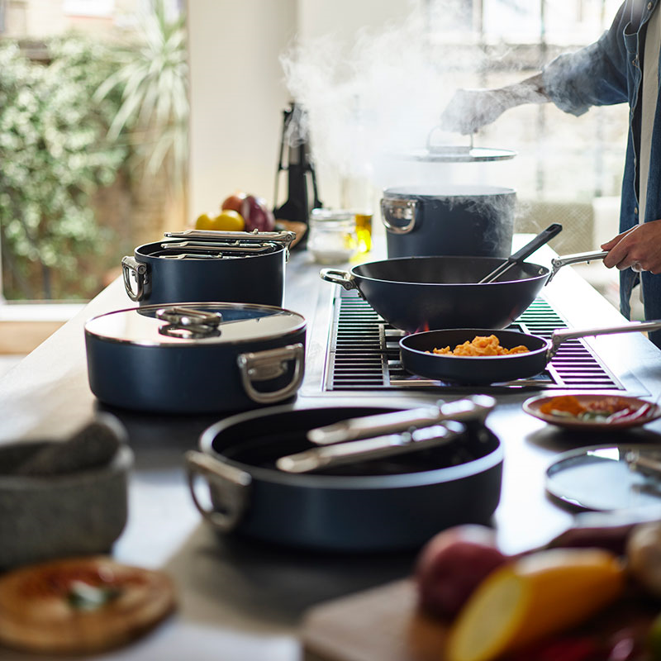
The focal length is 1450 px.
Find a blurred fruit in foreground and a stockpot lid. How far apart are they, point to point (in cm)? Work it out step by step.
Blurred fruit in foreground: pixel (455, 567), depth ≈ 121.0 cm
Stockpot lid: pixel (194, 324), depth ≈ 177.3 cm
Difference across the image ≈ 34.1 cm
Depth difference = 177.3 - 121.0 = 56.3 cm
Total distance = √(difference across the image² + depth difference²) = √(34.1² + 56.3²) = 65.8 cm
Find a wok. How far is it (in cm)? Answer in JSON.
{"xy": [449, 288], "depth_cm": 207.1}
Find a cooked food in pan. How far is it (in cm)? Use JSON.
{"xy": [481, 348], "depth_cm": 194.9}
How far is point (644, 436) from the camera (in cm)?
167.5
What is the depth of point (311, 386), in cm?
193.0
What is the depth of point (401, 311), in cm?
212.2
